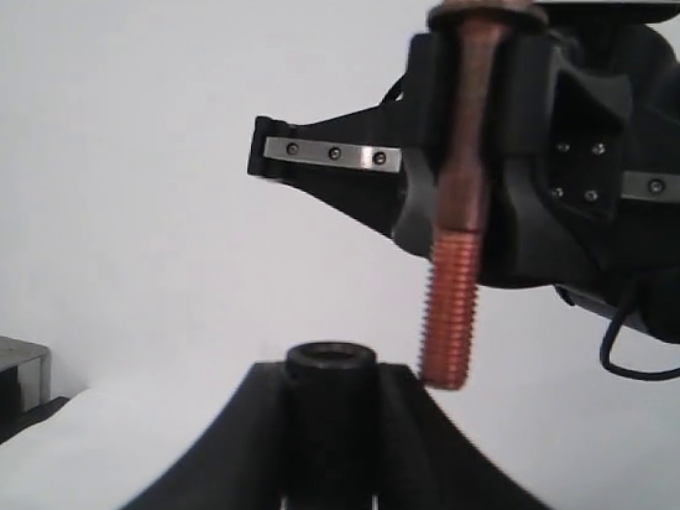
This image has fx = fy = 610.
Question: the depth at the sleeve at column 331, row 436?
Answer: about 0.102 m

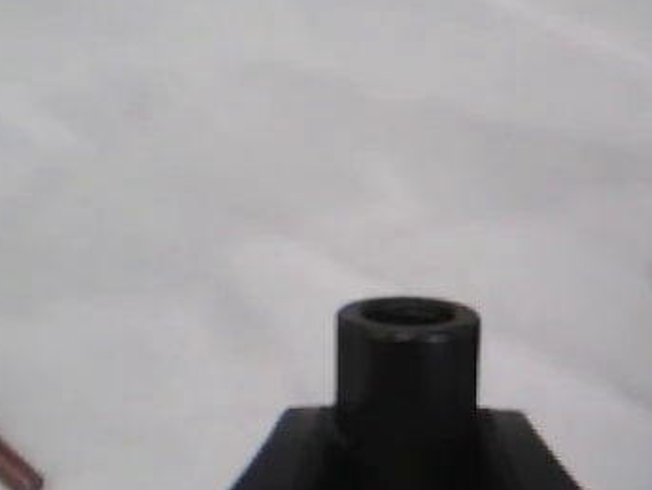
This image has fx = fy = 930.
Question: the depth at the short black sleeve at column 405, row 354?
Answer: about 0.104 m

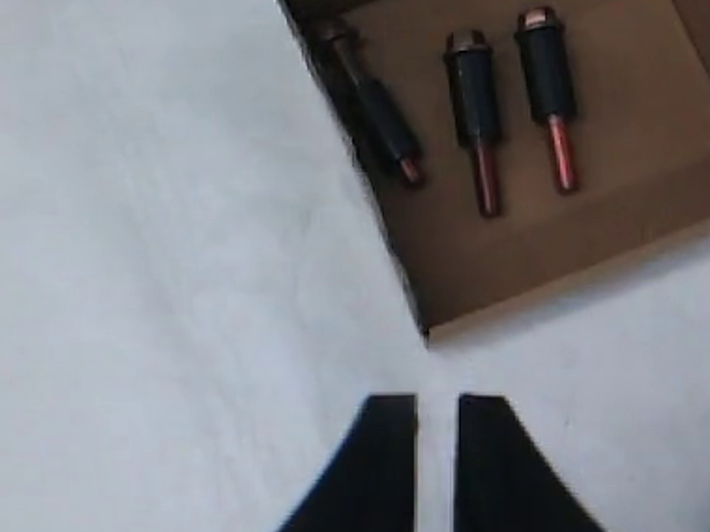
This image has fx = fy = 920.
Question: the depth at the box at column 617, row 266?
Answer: about 0.311 m

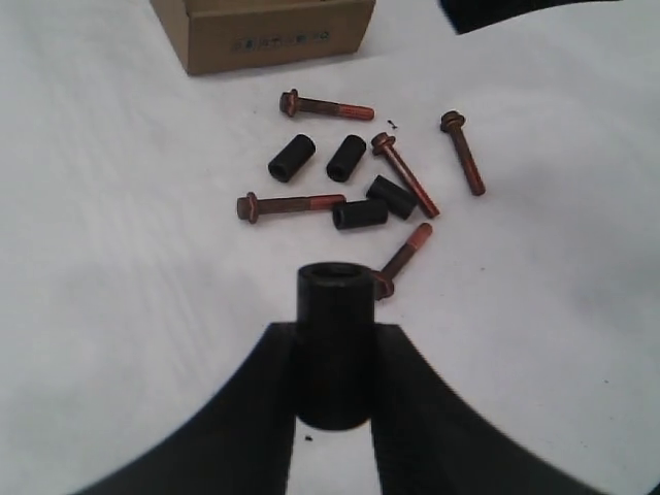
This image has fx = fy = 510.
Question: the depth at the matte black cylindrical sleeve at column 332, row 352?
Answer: about 0.106 m

